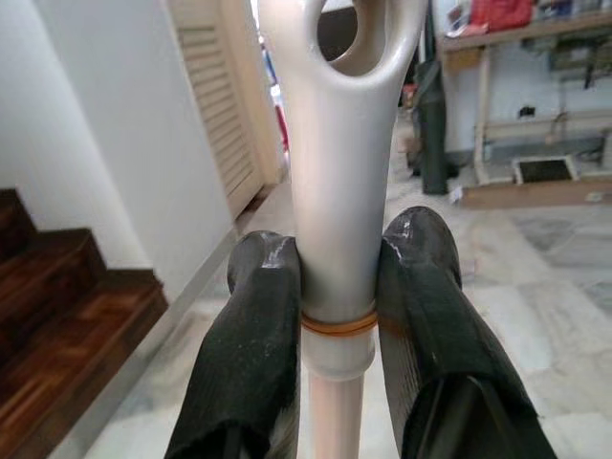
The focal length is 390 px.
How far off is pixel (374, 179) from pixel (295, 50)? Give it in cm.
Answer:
3.1
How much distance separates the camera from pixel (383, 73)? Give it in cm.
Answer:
6.9
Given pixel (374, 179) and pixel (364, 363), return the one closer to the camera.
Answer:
pixel (374, 179)
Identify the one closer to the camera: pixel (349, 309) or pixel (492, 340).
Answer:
pixel (492, 340)
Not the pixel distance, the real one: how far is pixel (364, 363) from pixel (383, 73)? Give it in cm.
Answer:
8.0
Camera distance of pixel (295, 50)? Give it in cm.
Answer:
6.5
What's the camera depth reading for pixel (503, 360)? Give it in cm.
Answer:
7.1
